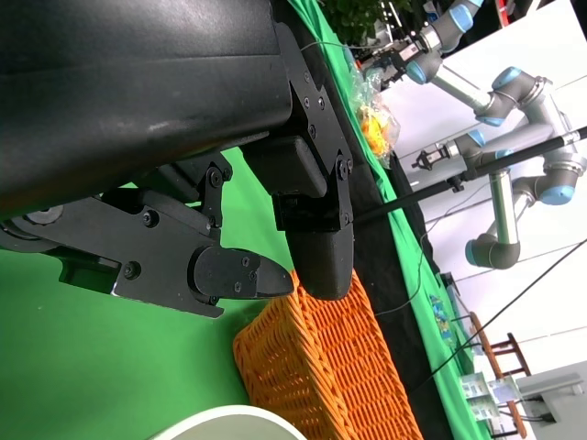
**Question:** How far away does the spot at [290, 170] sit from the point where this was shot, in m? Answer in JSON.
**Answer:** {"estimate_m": 0.114}

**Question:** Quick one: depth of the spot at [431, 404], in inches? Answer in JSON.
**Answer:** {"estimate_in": 33.2}

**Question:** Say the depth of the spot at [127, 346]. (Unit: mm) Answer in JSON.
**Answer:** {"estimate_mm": 217}

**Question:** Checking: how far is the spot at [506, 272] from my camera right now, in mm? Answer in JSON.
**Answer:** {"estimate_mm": 1820}

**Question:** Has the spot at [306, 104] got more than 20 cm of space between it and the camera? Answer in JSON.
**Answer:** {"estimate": false}

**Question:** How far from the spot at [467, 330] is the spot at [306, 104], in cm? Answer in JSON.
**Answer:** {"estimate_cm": 140.5}

